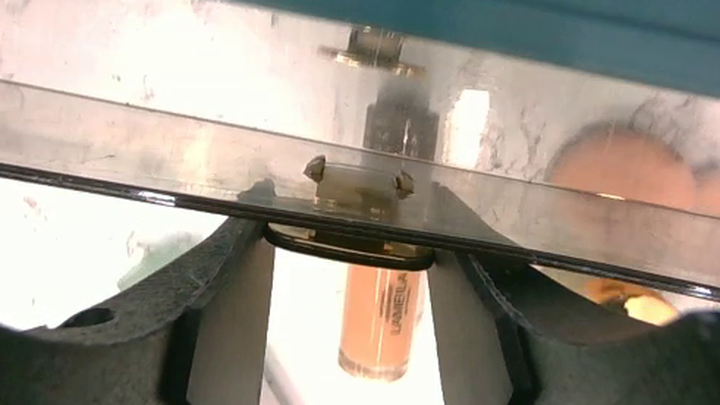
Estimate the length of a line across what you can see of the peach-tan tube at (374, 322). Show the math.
True size ≈ 3.0 cm
Edge pixels: (343, 318), (413, 327)
Size in the image = √((413 − 343)² + (327 − 318)²) = 71 px
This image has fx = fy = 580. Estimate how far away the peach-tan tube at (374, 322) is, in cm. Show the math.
Depth = focal length × true size / size in the image = 580 × 3.0 / 71 = 24.5 cm
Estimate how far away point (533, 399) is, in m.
0.062
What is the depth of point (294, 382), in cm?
27.5
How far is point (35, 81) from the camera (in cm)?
25.2
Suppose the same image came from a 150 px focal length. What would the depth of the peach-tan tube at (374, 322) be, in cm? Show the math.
Depth = focal length × true size / size in the image = 150 × 3.0 / 71 = 6.3 cm
